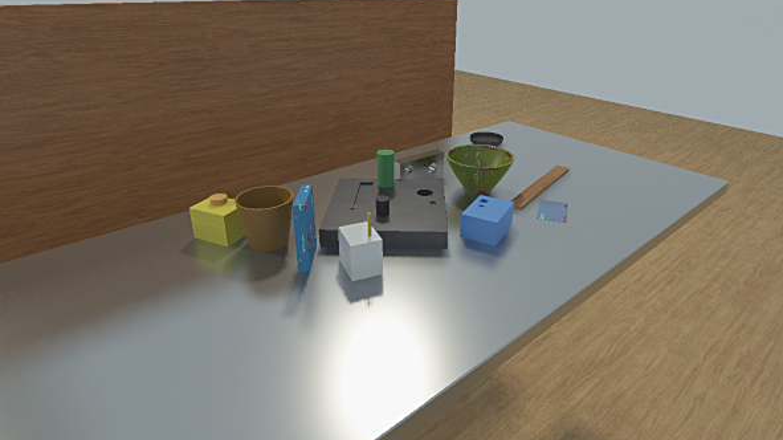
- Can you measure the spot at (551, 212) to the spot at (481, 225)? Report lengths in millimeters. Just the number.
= 188
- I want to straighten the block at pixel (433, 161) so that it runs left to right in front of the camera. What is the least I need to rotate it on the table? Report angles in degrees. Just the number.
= 37
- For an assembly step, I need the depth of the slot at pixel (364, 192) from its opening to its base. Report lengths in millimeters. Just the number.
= 6
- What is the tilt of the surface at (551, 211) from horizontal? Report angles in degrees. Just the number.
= 0
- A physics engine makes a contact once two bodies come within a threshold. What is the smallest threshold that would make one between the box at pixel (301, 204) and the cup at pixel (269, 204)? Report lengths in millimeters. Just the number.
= 20
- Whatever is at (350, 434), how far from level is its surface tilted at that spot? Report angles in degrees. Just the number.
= 0
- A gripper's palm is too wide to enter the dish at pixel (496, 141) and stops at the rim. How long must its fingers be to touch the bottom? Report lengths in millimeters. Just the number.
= 13
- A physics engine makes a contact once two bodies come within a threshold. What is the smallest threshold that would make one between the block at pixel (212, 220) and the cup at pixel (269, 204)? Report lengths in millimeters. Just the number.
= 9
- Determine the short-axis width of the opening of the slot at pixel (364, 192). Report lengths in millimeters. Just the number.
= 26
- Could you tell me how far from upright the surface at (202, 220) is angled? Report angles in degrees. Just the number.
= 0
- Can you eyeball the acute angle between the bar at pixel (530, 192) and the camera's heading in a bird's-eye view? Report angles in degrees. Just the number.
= 39
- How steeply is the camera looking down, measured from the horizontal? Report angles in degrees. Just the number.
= 28
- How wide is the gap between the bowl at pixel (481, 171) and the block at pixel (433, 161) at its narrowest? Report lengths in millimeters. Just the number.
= 23
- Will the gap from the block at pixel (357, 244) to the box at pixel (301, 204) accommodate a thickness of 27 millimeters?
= Yes
